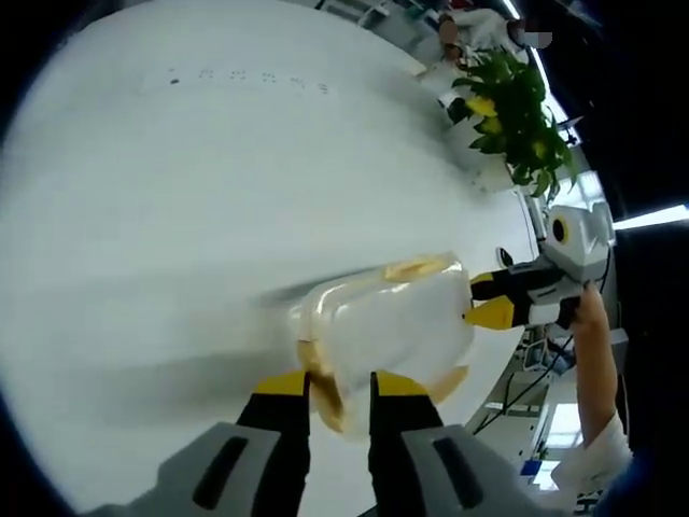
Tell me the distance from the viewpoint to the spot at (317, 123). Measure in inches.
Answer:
About 9.1 inches.
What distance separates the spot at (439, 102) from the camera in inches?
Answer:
About 21.0 inches.
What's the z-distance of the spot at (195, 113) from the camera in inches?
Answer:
About 6.0 inches.
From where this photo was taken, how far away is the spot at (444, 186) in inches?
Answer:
About 14.4 inches.
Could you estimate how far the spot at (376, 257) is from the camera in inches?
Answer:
About 9.3 inches.
